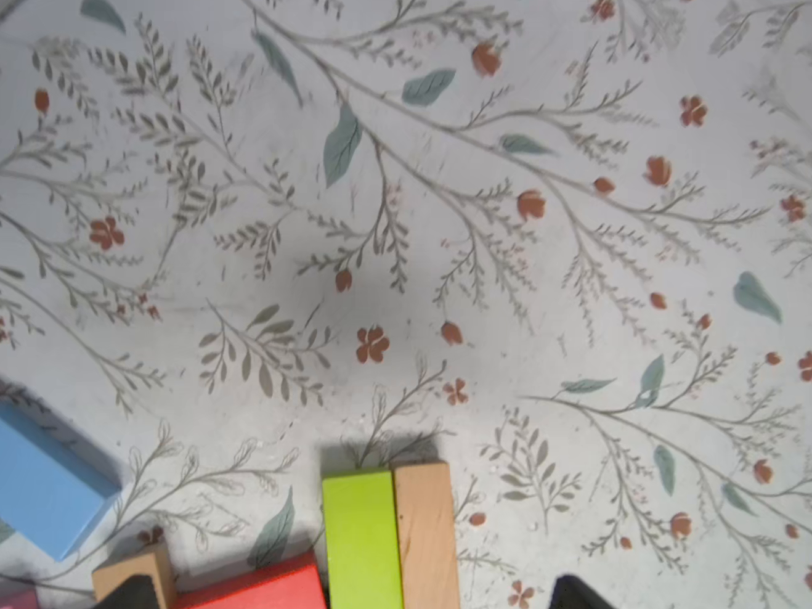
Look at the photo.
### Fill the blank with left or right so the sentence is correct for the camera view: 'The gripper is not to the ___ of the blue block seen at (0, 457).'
left

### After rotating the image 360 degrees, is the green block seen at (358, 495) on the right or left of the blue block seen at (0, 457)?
right

